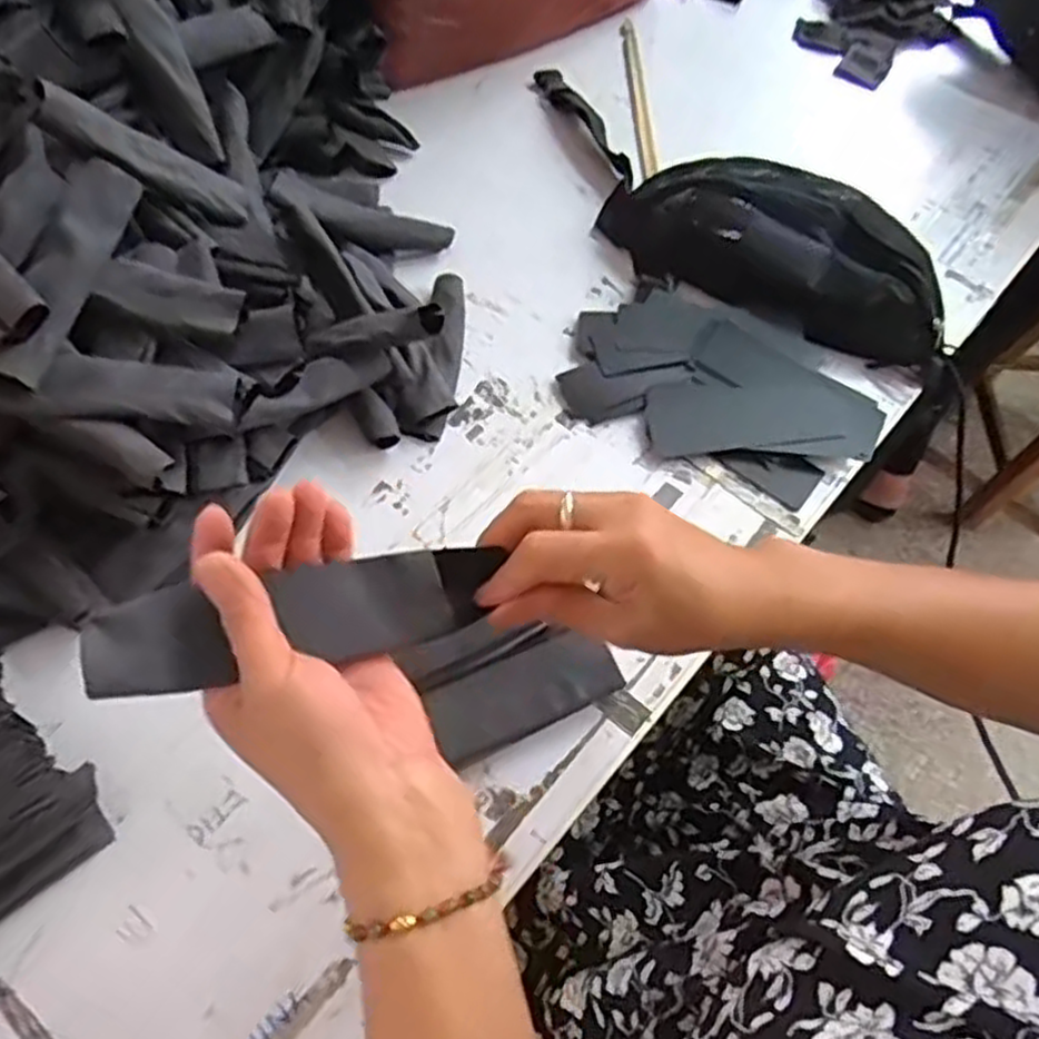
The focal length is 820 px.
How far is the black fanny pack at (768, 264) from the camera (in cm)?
69.5
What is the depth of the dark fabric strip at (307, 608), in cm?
35.4
